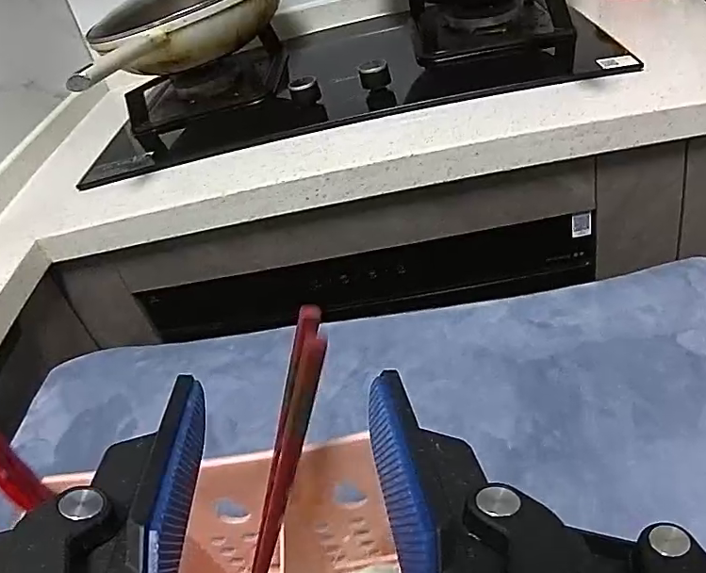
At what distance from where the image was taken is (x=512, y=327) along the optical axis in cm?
44.6

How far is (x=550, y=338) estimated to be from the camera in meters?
0.429

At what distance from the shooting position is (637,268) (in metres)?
0.690

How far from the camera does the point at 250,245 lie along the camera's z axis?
2.195 feet

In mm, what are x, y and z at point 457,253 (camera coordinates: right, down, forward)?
(123, -38, 679)

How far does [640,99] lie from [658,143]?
5.4 cm

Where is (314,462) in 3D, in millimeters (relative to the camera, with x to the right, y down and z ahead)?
(-15, 75, 240)

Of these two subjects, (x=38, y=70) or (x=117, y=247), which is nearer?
(x=117, y=247)

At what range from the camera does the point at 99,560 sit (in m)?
0.069

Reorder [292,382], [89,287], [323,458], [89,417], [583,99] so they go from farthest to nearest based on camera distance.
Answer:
[89,287] → [583,99] → [89,417] → [323,458] → [292,382]

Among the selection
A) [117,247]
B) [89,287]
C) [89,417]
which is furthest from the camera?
[89,287]

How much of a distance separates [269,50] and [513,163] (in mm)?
497

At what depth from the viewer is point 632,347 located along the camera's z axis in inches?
15.73

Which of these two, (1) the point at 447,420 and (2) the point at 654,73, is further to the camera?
(2) the point at 654,73

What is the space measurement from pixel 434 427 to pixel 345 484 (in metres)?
0.156

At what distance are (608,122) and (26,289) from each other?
2.255 feet

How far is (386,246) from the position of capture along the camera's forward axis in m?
0.667

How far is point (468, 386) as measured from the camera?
0.415m

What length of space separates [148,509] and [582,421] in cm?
35.0

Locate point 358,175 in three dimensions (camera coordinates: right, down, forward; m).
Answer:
(0.007, -0.114, 0.597)

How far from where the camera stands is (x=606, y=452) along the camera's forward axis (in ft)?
1.134

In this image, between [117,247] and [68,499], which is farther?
[117,247]

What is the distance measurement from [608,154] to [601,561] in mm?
597
